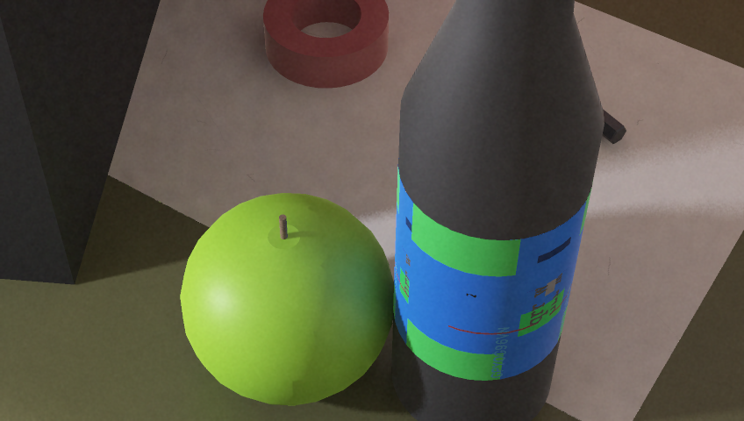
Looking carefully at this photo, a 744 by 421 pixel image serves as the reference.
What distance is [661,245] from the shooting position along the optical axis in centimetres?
52.8

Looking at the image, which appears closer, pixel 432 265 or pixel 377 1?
pixel 432 265

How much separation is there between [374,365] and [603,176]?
136mm

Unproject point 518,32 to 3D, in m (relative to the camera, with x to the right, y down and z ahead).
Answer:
(0.038, -0.046, 0.338)

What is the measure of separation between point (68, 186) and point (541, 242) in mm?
199

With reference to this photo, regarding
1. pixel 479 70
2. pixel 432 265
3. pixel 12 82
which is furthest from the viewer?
pixel 12 82

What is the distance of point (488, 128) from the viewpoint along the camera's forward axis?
35.5cm

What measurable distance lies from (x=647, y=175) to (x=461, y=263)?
18.6cm

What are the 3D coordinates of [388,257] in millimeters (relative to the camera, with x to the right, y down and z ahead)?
(7, 19, 523)

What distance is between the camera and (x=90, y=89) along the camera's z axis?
515mm

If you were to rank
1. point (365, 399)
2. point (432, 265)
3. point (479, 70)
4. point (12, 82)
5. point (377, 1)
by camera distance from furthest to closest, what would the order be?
point (377, 1) → point (365, 399) → point (12, 82) → point (432, 265) → point (479, 70)

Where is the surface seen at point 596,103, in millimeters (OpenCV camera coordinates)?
(64, -30, 372)

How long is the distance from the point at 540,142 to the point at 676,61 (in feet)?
0.862

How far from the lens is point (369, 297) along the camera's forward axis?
17.42 inches

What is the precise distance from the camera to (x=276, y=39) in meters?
0.578

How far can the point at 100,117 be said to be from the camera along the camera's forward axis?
1.748ft

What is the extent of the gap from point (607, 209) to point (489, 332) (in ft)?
0.469

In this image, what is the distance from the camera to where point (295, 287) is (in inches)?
16.96

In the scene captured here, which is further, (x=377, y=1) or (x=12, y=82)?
(x=377, y=1)

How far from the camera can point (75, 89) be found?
1.624 ft

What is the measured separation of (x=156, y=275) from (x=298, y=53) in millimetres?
122

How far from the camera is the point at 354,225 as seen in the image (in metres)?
0.455

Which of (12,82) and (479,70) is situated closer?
(479,70)
